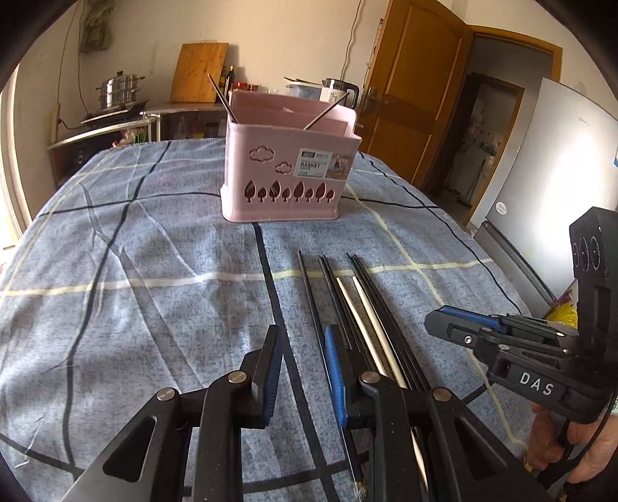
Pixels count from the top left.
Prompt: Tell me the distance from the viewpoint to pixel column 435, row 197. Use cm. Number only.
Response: 287

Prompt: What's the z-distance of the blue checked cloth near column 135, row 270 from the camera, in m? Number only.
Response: 0.17

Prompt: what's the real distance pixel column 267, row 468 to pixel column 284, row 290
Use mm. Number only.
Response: 137

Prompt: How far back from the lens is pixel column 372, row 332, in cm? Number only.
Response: 18

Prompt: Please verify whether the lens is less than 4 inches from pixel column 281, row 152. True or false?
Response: False

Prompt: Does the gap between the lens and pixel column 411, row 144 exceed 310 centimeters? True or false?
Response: False

